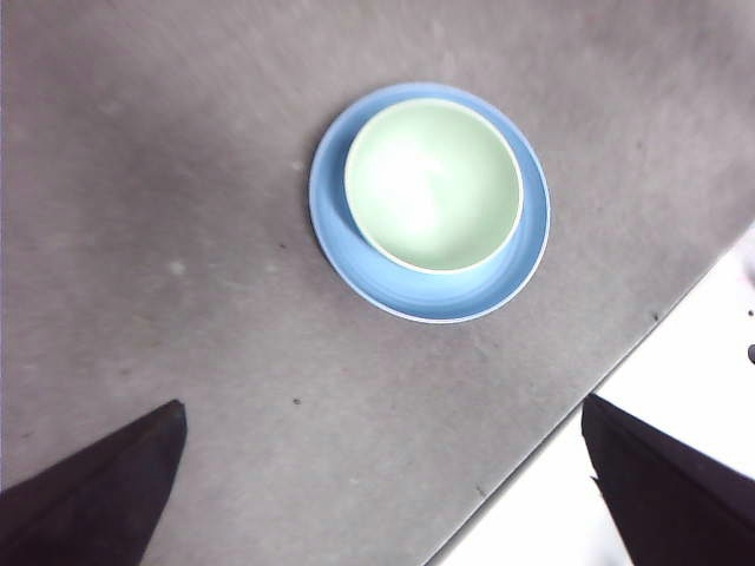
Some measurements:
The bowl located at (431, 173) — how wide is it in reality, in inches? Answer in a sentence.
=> The width across the bowl located at (431, 173) works out to 5.4 in.
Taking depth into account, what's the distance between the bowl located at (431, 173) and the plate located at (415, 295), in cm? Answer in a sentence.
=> The estimated distance from the plate located at (415, 295) to the bowl located at (431, 173) is 10.6 cm.
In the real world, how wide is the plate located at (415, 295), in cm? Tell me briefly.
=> The width of the plate located at (415, 295) is 20.1 cm.
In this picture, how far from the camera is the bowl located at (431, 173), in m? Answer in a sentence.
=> From the viewpoint of this photo, the bowl located at (431, 173) is 0.454 m away.
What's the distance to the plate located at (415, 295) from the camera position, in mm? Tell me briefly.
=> The depth of the plate located at (415, 295) is 432 mm.
